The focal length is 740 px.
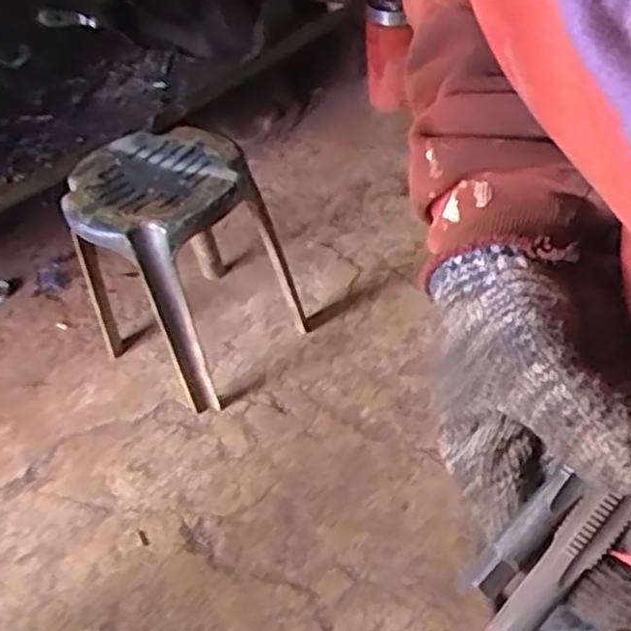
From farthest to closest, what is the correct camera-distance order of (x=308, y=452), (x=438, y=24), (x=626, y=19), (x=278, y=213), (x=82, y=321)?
(x=278, y=213)
(x=82, y=321)
(x=308, y=452)
(x=438, y=24)
(x=626, y=19)

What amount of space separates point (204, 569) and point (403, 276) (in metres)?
0.778

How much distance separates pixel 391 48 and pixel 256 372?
1014 mm

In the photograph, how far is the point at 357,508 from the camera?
126.8 cm

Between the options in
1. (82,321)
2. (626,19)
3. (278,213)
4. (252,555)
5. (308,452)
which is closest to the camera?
(626,19)

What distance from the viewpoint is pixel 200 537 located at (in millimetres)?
1250

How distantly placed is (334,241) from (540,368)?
1.519 m

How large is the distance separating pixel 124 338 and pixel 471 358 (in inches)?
55.88

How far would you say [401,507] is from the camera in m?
1.258

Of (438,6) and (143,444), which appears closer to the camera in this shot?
(438,6)

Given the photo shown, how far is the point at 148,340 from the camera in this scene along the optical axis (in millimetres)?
1572

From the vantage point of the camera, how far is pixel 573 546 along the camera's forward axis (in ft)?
0.864

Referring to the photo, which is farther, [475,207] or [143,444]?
[143,444]

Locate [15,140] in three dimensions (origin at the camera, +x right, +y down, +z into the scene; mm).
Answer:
(-699, -409, 1842)

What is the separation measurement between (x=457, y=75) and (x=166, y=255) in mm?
933

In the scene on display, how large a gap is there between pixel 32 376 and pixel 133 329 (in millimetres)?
225

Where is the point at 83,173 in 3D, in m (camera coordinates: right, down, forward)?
(-0.399, -0.245, 1.344)

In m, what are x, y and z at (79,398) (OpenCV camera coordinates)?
(-0.455, 0.164, 1.485)

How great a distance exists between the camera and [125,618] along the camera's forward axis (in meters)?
1.166

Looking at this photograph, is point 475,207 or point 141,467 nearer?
point 475,207

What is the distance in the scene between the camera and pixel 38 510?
51.95 inches

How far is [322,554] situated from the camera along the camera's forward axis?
4.005ft

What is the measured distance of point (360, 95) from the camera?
6.995 feet
